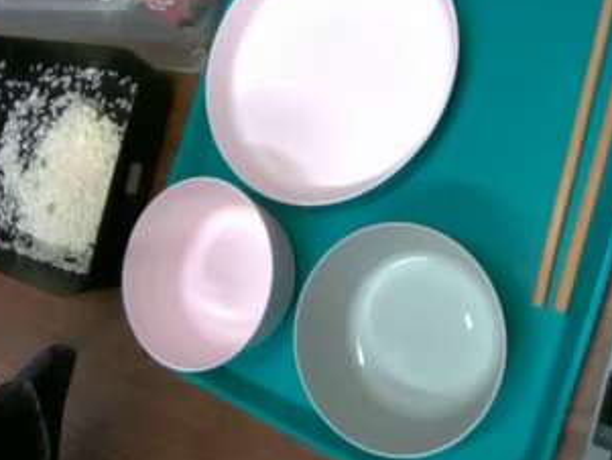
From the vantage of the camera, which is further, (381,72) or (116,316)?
(116,316)

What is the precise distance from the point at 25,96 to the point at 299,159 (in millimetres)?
303

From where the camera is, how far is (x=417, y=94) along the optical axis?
1.306 ft

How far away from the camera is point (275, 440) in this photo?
43.4 cm

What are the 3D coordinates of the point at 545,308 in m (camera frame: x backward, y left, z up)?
(-0.352, -0.130, -0.042)

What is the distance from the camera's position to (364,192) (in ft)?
1.31

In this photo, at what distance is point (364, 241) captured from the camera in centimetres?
38.0

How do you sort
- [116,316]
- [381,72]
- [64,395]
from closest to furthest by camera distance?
[64,395] → [381,72] → [116,316]

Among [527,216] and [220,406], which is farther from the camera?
[220,406]

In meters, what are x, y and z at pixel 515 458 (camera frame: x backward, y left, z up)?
(-0.354, -0.112, -0.122)

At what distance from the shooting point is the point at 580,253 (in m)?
0.34

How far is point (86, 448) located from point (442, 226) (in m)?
0.32

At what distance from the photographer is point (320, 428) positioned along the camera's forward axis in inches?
16.12

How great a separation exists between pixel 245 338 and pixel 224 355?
0.04 metres

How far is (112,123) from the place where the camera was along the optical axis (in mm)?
538

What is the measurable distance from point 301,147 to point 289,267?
0.08 m

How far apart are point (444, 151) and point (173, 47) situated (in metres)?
0.22

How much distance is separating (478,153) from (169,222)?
21.3 centimetres

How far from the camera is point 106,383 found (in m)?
0.51

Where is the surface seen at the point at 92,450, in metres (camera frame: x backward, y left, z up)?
(-0.512, 0.156, -0.162)

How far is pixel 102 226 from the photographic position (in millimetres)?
482

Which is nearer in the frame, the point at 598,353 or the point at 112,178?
the point at 598,353

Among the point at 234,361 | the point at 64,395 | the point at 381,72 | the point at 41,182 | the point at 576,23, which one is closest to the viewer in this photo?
the point at 64,395
